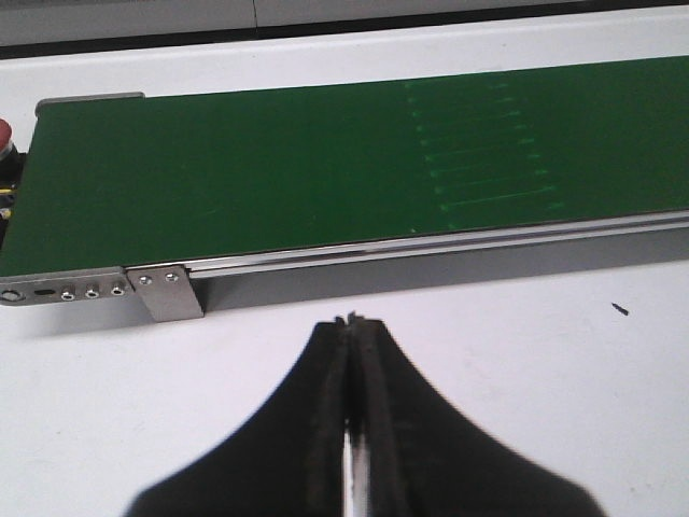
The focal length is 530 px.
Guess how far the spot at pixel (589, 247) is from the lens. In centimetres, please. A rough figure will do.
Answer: 41
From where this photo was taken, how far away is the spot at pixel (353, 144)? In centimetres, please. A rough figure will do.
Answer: 38
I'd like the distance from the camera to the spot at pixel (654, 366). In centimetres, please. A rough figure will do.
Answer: 36
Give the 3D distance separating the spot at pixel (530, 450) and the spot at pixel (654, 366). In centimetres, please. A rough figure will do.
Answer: 11
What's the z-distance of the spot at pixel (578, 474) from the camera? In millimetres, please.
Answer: 320
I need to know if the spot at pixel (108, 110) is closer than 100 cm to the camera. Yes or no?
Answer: yes
